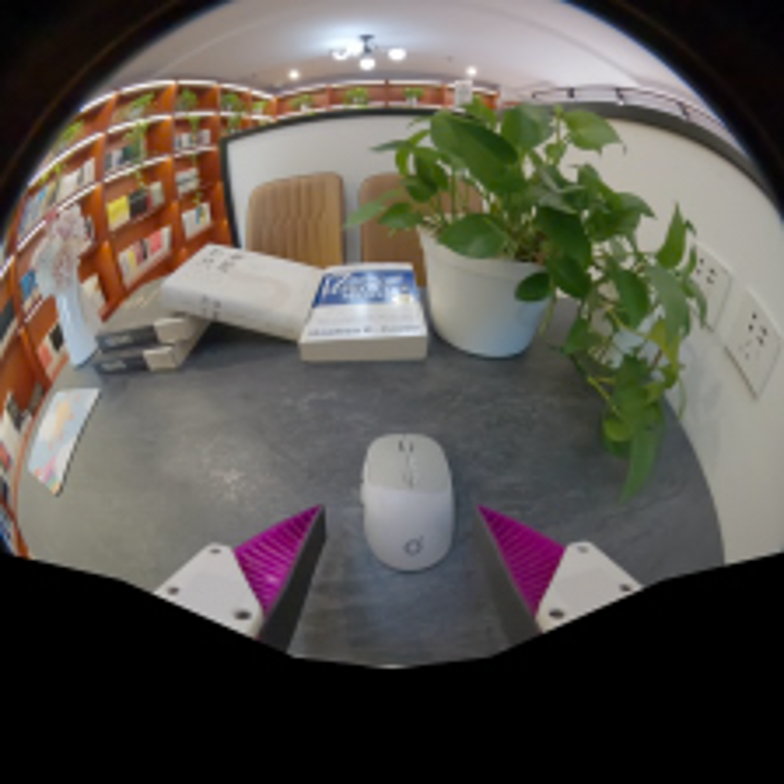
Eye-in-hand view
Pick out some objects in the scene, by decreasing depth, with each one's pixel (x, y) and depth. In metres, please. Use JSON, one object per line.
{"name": "wooden chair", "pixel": [292, 218], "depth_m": 1.028}
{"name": "wooden chair", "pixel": [376, 243], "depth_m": 0.841}
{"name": "white book", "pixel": [362, 313], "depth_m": 0.355}
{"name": "white book", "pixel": [257, 292], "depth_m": 0.344}
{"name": "white vase", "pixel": [470, 302], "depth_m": 0.297}
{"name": "white computer mouse", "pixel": [407, 495], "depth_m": 0.188}

